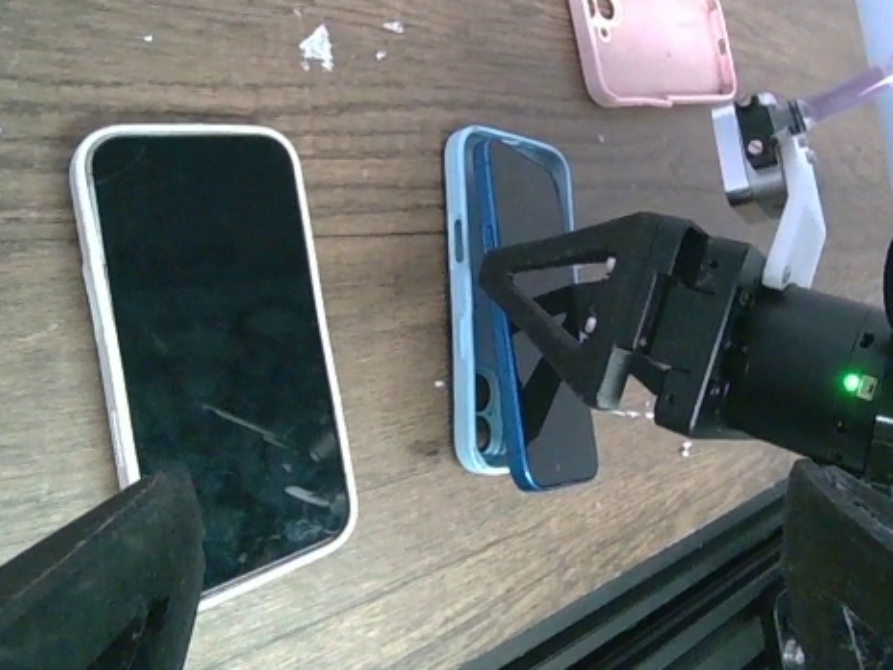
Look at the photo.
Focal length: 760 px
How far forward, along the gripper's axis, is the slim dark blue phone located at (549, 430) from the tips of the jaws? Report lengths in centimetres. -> 18.0
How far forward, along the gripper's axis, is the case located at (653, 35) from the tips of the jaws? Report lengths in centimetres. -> 40.5
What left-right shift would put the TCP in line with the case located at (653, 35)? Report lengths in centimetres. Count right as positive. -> 10.2
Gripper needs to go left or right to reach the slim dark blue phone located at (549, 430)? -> right
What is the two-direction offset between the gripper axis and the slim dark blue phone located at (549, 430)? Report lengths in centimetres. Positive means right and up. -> [2.5, -13.2]
